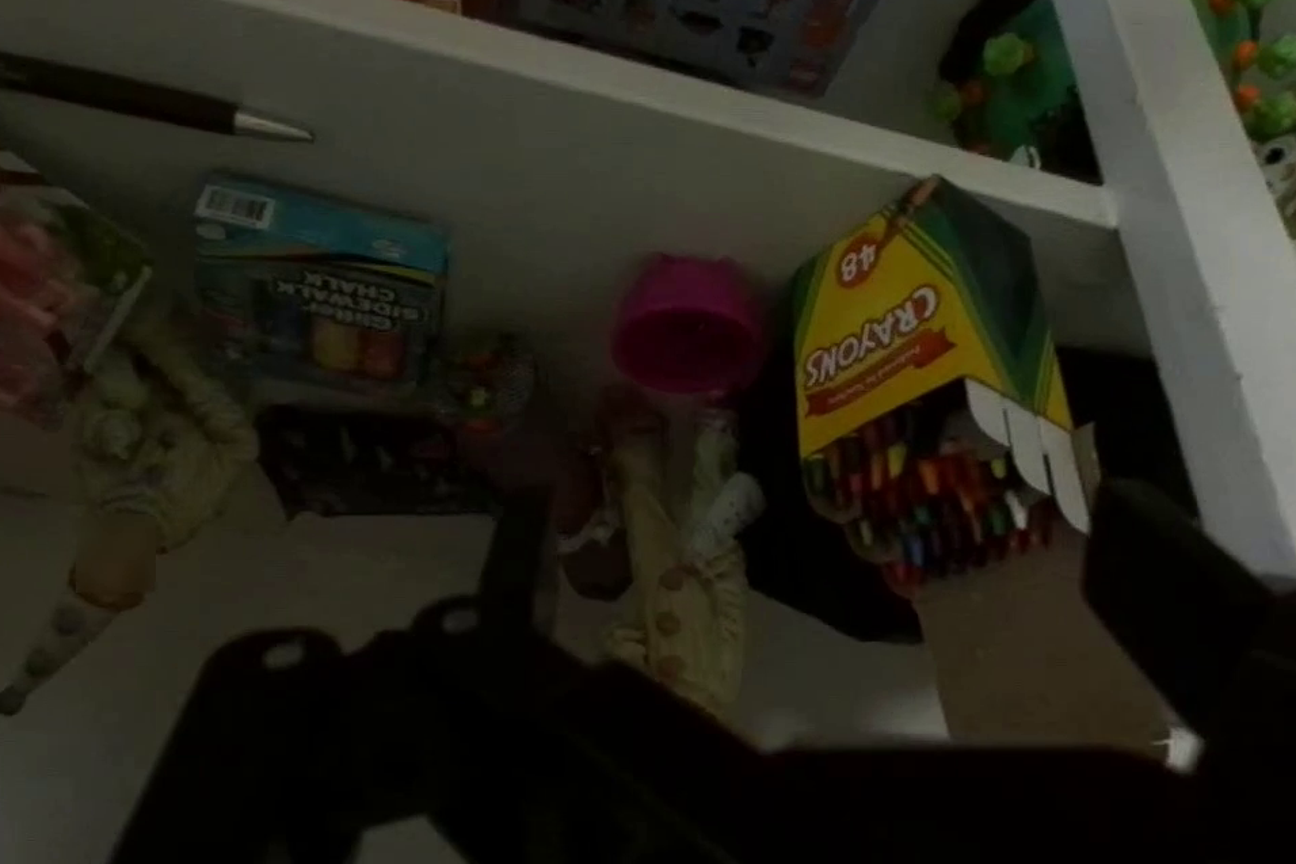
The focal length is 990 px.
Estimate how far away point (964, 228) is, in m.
0.339
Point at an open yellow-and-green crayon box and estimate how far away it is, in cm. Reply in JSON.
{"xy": [918, 320], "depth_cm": 32.6}
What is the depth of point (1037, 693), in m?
0.316
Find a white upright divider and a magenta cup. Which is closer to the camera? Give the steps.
White upright divider: pixel (1218, 255), depth ≈ 32.6 cm
Magenta cup: pixel (689, 324), depth ≈ 39.8 cm
Depths: 32.6 < 39.8
Closer: white upright divider
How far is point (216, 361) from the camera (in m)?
0.415
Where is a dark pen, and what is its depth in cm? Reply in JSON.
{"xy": [98, 83], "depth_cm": 31.9}
